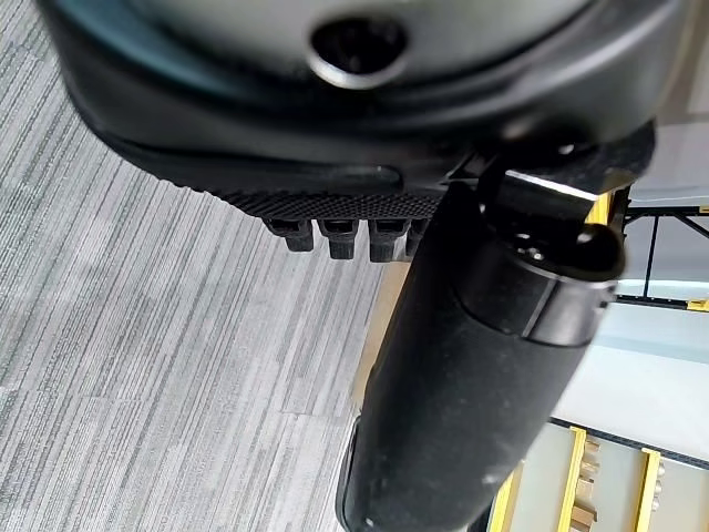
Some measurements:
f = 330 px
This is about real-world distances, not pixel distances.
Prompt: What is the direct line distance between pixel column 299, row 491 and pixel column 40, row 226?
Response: about 93.4 cm

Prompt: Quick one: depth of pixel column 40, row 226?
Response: about 49.9 cm

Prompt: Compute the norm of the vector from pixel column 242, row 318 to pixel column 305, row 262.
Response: about 22.4 cm

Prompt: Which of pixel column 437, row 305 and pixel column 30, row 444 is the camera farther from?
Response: pixel column 30, row 444

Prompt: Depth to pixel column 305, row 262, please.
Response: about 90.9 cm

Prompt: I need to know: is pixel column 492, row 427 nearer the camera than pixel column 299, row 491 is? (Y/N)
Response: Y

